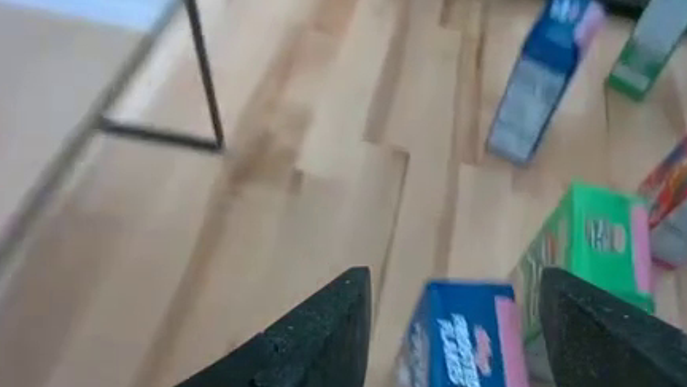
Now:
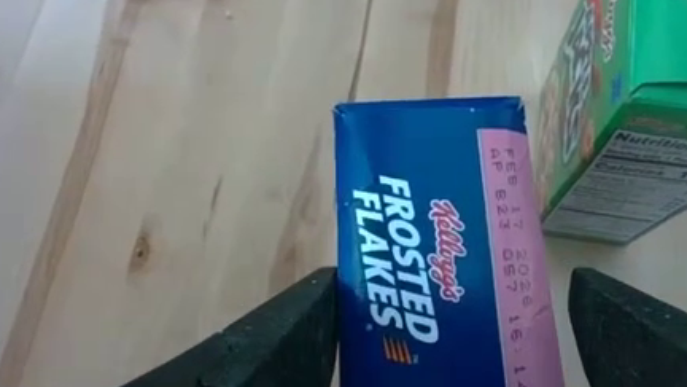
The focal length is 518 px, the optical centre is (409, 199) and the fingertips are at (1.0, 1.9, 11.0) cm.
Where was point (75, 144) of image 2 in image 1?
[186, 269]
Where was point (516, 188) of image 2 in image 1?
[512, 327]
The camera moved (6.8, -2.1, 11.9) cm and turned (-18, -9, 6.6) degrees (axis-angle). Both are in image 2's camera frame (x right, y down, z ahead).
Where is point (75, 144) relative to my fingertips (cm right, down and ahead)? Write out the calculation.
Match in image 1: (186, 269)
Lens distortion: small
Corrected for the turn = (186, 269) rotated by (18, 9, -6.6) degrees = (277, 125)
Disparity in x = 277 - 75 = 202 px
Pixels from centre = 277 - 409 = -132 px
Depth = (focal length * move right - pixels from centre * move ahead) / disparity = (518 * 6.8 - (-132) * 11.9) / 202 = (3522.4 - (-1570.8)) / 202 = 5093.2 / 202 = 25.2 cm
Right of the camera ~ -16.5 cm
Down from the camera ~ -2.7 cm
Offset = (right, down, depth) - fingertips = (-16.5, -2.7, 25.2) - (1.0, 1.9, 11.0) = (-17.5, -4.6, 14.2) cm
Would closing now pinch that exact spot? no
